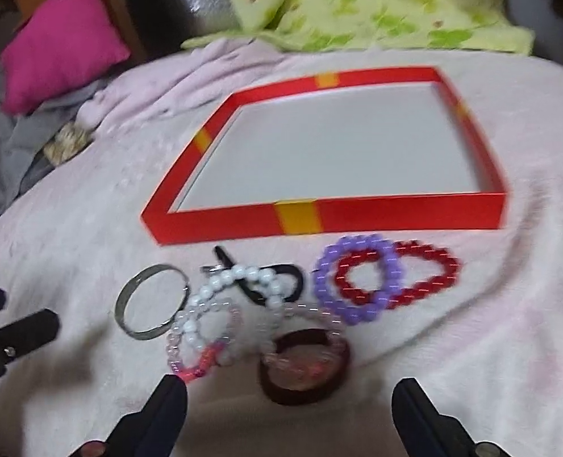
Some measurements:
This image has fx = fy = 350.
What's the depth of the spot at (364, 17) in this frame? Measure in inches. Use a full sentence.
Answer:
The spot at (364, 17) appears at a camera distance of 27.2 in.
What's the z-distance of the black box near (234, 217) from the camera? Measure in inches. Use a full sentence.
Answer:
I can't answer that: there isn't a black box in the photo.
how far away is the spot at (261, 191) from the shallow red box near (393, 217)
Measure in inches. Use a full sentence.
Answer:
From the shallow red box near (393, 217) to the spot at (261, 191) it is 4.5 in.
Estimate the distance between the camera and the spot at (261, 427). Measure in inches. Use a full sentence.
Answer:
From the lens, the spot at (261, 427) is about 5.6 in away.
